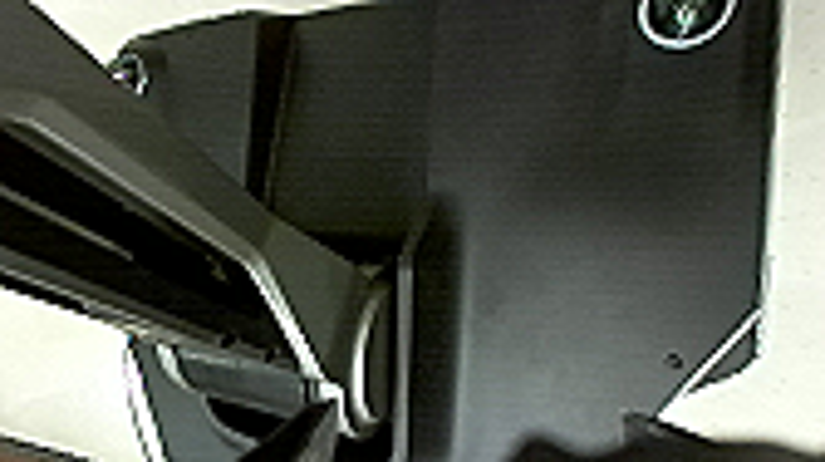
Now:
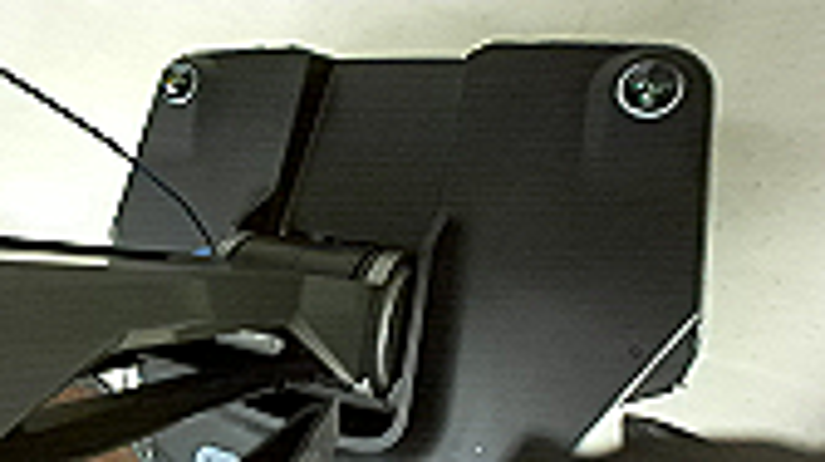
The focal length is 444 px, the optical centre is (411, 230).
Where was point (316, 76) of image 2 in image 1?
[275, 38]
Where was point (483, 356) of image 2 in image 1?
[490, 372]
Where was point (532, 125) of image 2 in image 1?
[530, 76]
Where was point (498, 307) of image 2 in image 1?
[503, 313]
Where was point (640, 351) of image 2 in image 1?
[686, 359]
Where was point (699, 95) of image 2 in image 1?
[761, 4]
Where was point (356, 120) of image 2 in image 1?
[324, 89]
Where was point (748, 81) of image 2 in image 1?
out of view
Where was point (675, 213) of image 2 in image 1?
[727, 177]
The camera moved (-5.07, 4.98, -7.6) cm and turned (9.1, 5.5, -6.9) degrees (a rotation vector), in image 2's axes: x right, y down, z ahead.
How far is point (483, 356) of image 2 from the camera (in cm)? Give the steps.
Match in image 1: (490, 372)
Lens distortion: small
Without the rotation = (490, 372) rotated by (-9.1, -5.5, 6.9) degrees = (428, 459)
Disparity in y = 459 - 356 = 103 px
Pixels from centre = 459 - 230 = 229 px
Depth = (focal length * move down - pixels from centre * move ahead) / disparity = (444 * 4.98 - 229 * (-7.6)) / 103 = (2211.12 - (-1740.4)) / 103 = 3951.52 / 103 = 38.4 cm
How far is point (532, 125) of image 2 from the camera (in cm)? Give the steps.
Match in image 1: (530, 76)
Lens distortion: small
Without the rotation = (530, 76) rotated by (-9.1, -5.5, 6.9) degrees = (494, 166)
Disparity in y = 166 - 125 = 41 px
Pixels from centre = 166 - 230 = -64 px
Depth = (focal length * move down - pixels from centre * move ahead) / disparity = (444 * 4.98 - (-64) * (-7.6)) / 41 = (2211.12 - 486.4) / 41 = 1724.72 / 41 = 42.1 cm
